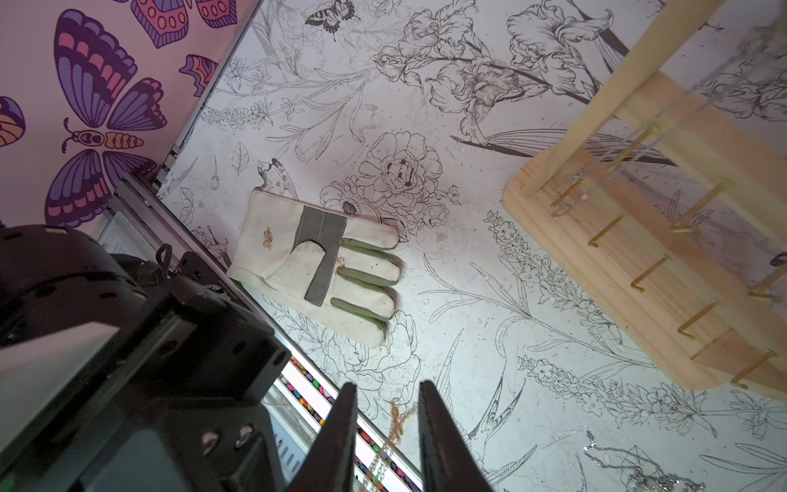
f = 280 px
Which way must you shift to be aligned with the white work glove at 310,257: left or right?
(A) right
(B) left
B
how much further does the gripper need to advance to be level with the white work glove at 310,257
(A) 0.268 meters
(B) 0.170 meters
A
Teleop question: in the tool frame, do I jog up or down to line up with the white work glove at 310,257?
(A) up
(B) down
B
